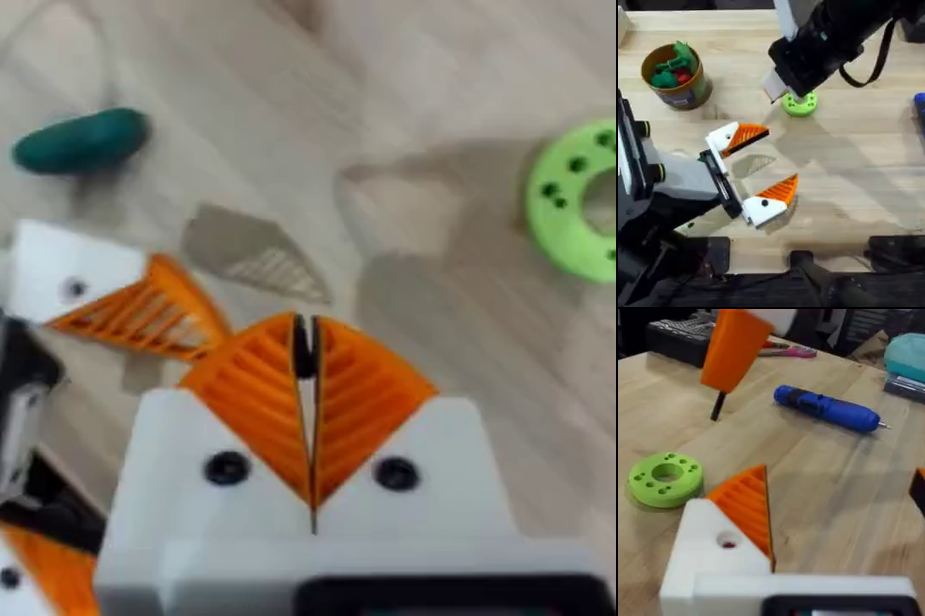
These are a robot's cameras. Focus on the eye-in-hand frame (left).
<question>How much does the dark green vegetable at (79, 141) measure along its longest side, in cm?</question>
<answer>It's 8.6 centimetres long.</answer>
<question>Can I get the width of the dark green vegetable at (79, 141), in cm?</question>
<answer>Something like 3.3 centimetres.</answer>
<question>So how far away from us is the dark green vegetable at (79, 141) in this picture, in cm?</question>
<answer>Its depth is about 37.8 centimetres.</answer>
